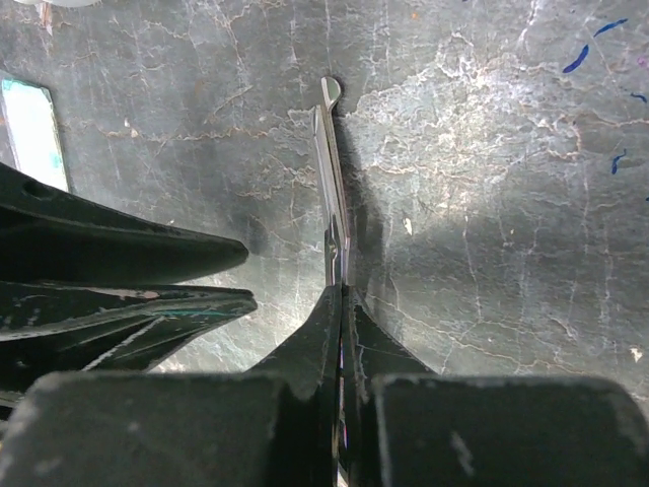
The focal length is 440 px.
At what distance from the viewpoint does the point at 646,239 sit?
102 mm

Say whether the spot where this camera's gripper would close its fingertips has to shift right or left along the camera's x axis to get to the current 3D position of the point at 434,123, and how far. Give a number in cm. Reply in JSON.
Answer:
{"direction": "right", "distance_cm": 2.6}

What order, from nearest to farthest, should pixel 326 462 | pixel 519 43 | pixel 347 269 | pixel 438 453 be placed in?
pixel 438 453 → pixel 326 462 → pixel 519 43 → pixel 347 269

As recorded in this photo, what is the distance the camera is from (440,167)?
130 mm

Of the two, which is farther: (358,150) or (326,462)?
(358,150)

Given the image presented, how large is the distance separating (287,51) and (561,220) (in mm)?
104

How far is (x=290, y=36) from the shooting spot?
14.9 cm

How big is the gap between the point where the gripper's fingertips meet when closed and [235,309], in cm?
5.0

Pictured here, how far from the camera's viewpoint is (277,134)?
0.168m

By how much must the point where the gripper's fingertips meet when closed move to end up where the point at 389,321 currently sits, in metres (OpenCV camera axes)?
(0.018, 0.012, 0.013)

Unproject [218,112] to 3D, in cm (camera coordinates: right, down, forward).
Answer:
(-4.4, -5.5, 18.5)

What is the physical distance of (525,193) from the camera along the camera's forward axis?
0.382 feet

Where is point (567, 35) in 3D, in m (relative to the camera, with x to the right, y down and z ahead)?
(0.057, -0.049, 0.099)

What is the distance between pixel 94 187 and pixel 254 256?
0.144m

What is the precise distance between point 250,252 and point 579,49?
0.147 m

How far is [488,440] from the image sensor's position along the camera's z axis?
0.101 feet

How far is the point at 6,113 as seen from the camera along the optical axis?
0.329 metres

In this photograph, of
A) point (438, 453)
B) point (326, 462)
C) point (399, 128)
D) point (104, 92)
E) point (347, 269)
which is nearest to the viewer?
point (438, 453)

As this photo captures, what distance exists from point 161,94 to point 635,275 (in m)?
0.198

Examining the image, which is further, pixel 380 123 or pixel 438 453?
pixel 380 123

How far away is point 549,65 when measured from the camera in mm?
103

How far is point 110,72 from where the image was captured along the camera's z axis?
0.746 ft

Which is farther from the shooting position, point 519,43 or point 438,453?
point 519,43

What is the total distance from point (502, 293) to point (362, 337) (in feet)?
0.184

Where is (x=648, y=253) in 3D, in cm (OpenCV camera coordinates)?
(7.9, 0.2, 10.2)

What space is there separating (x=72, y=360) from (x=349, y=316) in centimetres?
11.2

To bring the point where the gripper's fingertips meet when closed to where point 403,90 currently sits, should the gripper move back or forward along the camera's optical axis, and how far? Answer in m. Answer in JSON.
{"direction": "back", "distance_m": 0.020}
